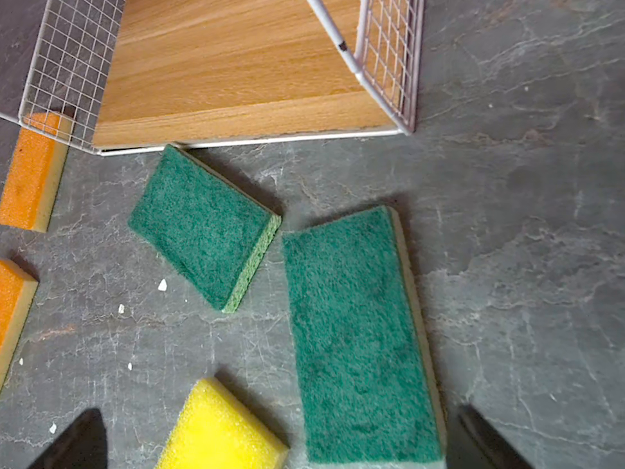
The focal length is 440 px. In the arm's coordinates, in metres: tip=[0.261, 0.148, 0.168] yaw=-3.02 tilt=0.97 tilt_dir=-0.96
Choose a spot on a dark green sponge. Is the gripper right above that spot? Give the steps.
Dark green sponge: pixel (374, 417)
Spot straight below the gripper: (434, 392)
Error right in the image ≈ -0.030 m
Error up in the image ≈ -0.011 m
Image right, in the arm's axes = (cos(yaw), sin(yaw)) = (cos(-3.02), sin(-3.02)) = (-0.993, -0.121)
Image up, in the arm's axes = (-sin(yaw), cos(yaw)) = (0.121, -0.993)
Move = error right × image right + error up × image up = -0.030 × (-0.993, -0.121) + (-0.011) × (0.121, -0.993) = (0.028, 0.015) m
New position = tip + move = (0.261, 0.148) + (0.028, 0.015) = (0.289, 0.163) m
Length of the move = √(0.028² + 0.015²) = 0.032 m
Lined up (within 0.02 m)? 0.032 ≥ 0.02, so no
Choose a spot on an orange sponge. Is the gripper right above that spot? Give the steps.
Orange sponge: pixel (35, 171)
Spot straight below the gripper: (434, 392)
Error right in the image ≈ -0.370 m
Error up in the image ≈ 0.182 m
Image right, in the arm's axes = (cos(yaw), sin(yaw)) = (cos(-3.02), sin(-3.02)) = (-0.993, -0.121)
Image up, in the arm's axes = (-sin(yaw), cos(yaw)) = (0.121, -0.993)
Move = error right × image right + error up × image up = -0.370 × (-0.993, -0.121) + 0.182 × (0.121, -0.993) = (0.389, -0.136) m
New position = tip + move = (0.261, 0.148) + (0.389, -0.136) = (0.650, 0.012) m
Length of the move = √(0.389² + (-0.136)²) = 0.412 m
Lined up (within 0.02 m)? 0.412 ≥ 0.02, so no
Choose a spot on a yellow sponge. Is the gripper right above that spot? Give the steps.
Yellow sponge: pixel (220, 463)
Spot straight below the gripper: (434, 392)
Error right in the image ≈ -0.127 m
Error up in the image ≈ -0.040 m
Image right, in the arm's axes = (cos(yaw), sin(yaw)) = (cos(-3.02), sin(-3.02)) = (-0.993, -0.121)
Image up, in the arm's axes = (-sin(yaw), cos(yaw)) = (0.121, -0.993)
Move = error right × image right + error up × image up = -0.127 × (-0.993, -0.121) + (-0.040) × (0.121, -0.993) = (0.121, 0.055) m
New position = tip + move = (0.261, 0.148) + (0.121, 0.055) = (0.382, 0.203) m
Length of the move = √(0.121² + 0.055²) = 0.133 m
Lined up (within 0.02 m)? 0.133 ≥ 0.02, so no
